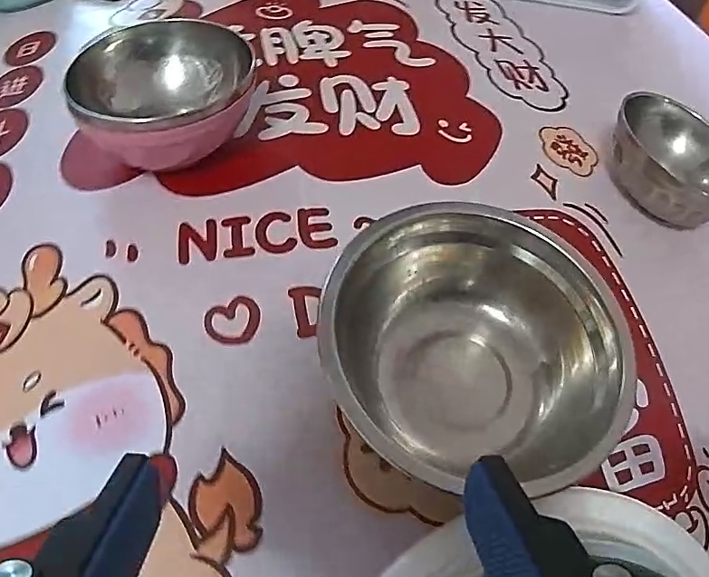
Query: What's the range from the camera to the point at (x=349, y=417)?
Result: 21.3 cm.
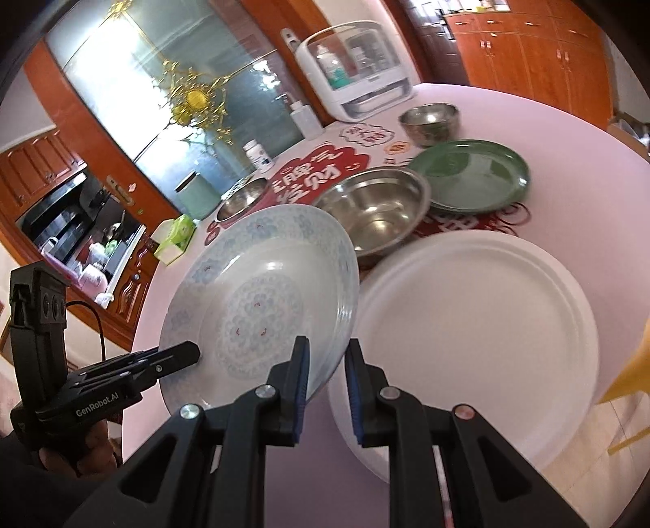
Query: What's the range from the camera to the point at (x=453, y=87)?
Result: 51.0 cm.
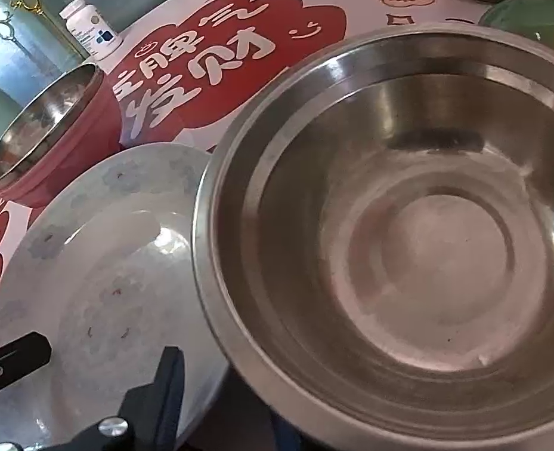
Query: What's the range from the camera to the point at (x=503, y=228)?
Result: 12.3 cm.
